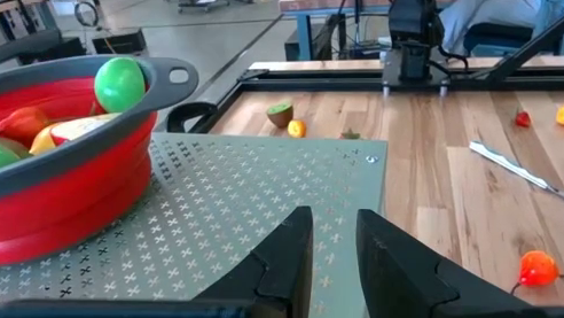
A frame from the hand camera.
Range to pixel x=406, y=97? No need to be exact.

71 centimetres

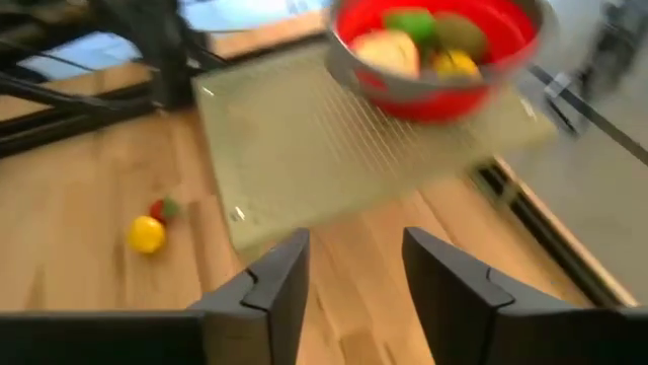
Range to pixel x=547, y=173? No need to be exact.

142 centimetres

